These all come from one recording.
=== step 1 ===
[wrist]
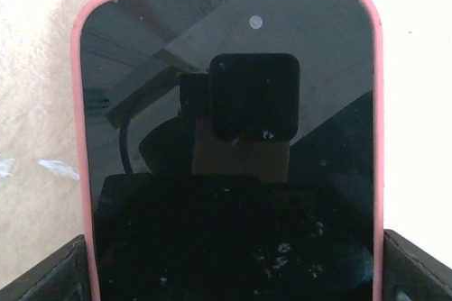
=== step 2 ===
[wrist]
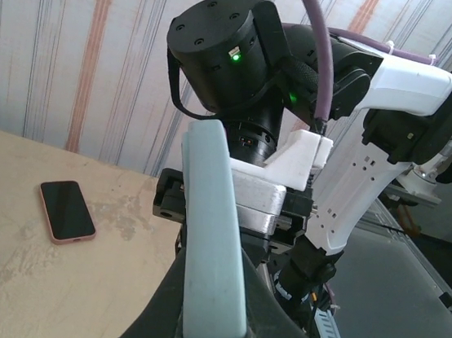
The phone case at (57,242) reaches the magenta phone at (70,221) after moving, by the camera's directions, 0.5 cm right, 2.5 cm up and 3.9 cm forward.
